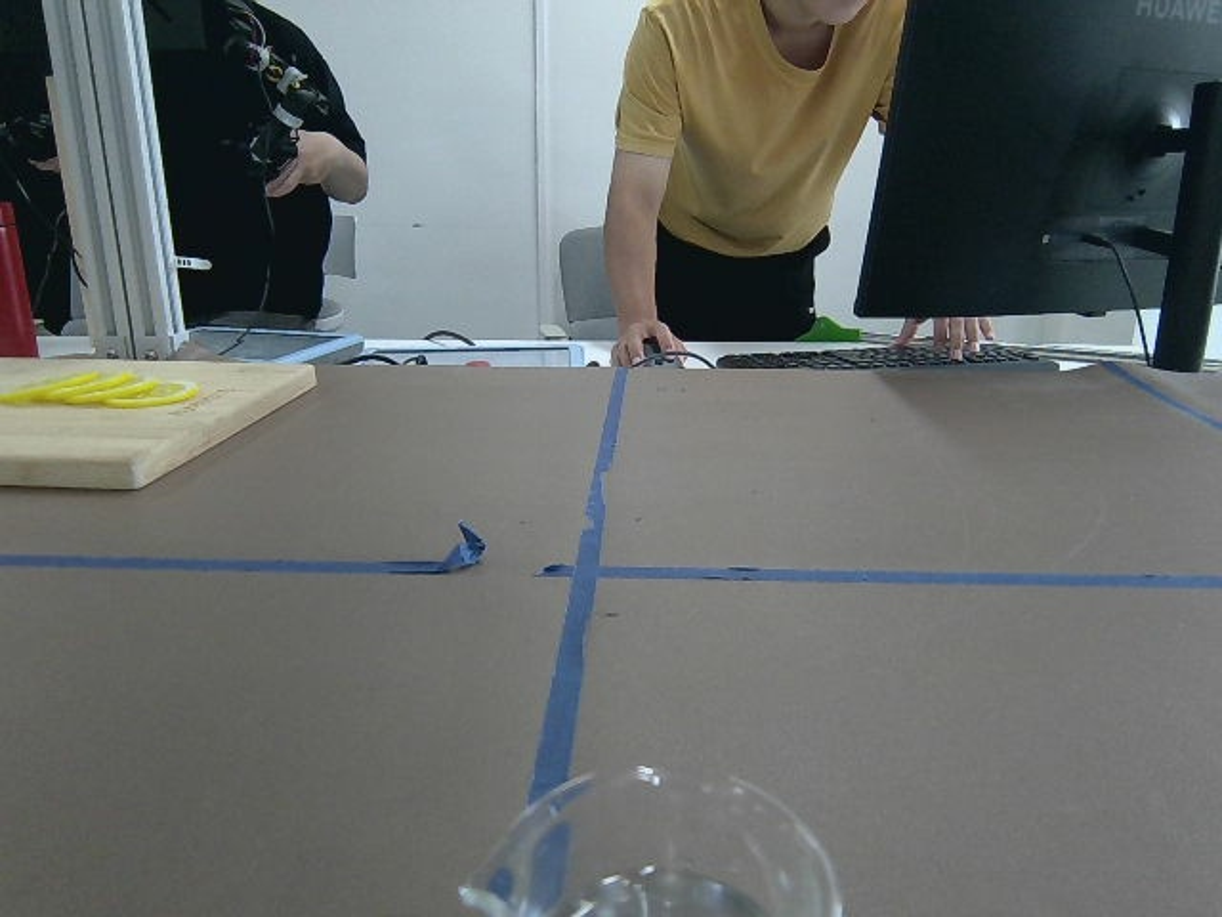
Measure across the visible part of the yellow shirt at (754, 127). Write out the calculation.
Real size ≈ 41.4 cm
Endpoints: (617, 127), (863, 127)
Apparent size = 863 − 617 = 246 px
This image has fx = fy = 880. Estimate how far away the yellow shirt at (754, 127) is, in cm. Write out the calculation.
Distance from the camera = focal length × real size / apparent size = 880 × 41.4 / 246 = 148.1 cm
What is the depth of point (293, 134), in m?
1.448
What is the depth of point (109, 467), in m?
0.451
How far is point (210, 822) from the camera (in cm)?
22.5
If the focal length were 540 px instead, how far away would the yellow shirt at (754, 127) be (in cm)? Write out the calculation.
Distance from the camera = focal length × real size / apparent size = 540 × 41.4 / 246 = 90.9 cm
